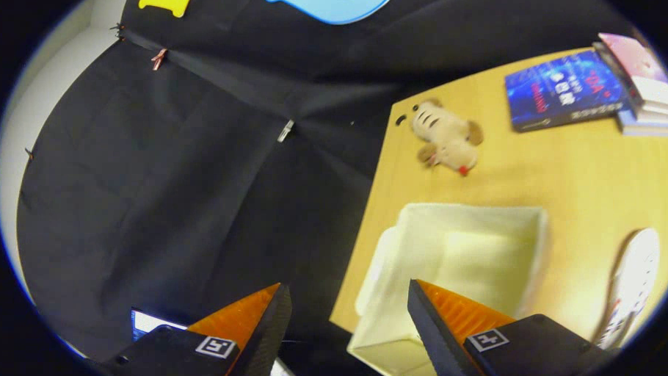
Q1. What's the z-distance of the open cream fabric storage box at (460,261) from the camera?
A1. Approximately 375 mm

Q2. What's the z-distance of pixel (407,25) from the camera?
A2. Approximately 496 mm

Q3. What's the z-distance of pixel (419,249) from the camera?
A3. Approximately 355 mm

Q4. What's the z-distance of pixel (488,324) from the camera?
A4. Approximately 73 mm

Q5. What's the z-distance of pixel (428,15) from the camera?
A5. Approximately 439 mm

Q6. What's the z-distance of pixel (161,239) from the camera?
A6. Approximately 728 mm

